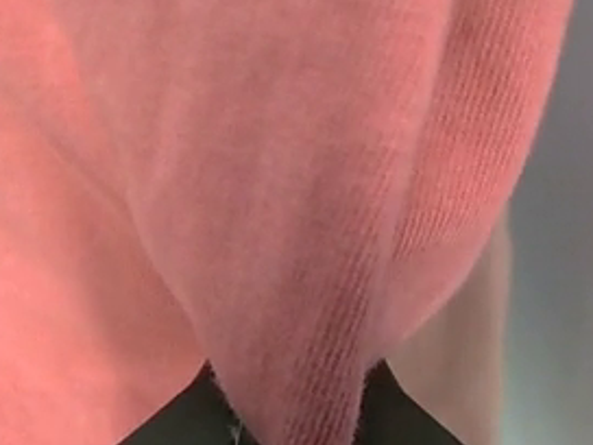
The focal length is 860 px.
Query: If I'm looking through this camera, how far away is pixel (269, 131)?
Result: 0.101 metres.
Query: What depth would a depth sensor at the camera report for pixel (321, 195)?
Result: 0.095 metres.
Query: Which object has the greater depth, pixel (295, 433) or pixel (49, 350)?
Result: Pixel (49, 350).
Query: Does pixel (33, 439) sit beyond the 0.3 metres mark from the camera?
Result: No.
